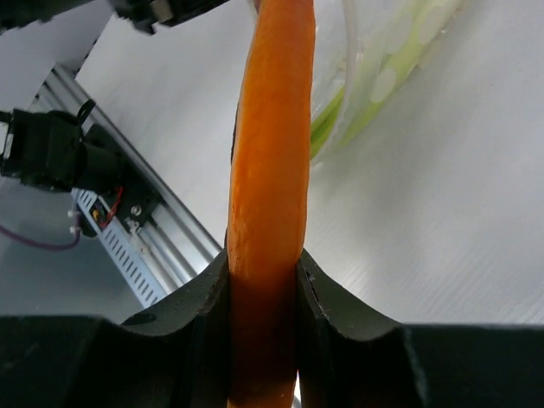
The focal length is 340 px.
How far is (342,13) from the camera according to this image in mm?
360

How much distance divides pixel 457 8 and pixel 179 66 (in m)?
0.34

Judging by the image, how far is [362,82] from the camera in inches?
13.13

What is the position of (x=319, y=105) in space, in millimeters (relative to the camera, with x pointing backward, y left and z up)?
(-358, -50, 104)

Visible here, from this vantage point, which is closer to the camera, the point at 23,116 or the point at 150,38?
the point at 23,116

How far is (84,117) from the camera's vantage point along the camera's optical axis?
1.809ft

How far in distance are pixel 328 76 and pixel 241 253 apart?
30.0 centimetres

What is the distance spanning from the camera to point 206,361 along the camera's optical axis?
66 mm

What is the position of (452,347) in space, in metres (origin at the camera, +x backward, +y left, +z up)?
(-0.032, -0.018, -0.014)

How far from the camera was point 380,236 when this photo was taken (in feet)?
1.02

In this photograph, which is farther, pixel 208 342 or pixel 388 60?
pixel 388 60

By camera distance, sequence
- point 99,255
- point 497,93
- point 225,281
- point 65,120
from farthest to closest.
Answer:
point 99,255, point 65,120, point 497,93, point 225,281

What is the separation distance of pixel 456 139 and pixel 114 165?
16.34 inches

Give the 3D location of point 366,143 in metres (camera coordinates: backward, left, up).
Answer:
(-0.330, -0.092, 0.059)

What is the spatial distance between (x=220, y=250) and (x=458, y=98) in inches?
11.23

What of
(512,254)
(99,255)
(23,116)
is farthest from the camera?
(99,255)

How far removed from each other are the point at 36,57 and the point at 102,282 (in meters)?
0.44

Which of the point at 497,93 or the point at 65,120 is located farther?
the point at 65,120

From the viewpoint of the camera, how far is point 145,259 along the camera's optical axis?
44.3 centimetres

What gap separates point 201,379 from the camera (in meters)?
0.06

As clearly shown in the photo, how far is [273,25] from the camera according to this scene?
12.2 cm

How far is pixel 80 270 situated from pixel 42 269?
3.79 inches

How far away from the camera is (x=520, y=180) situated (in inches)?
10.46
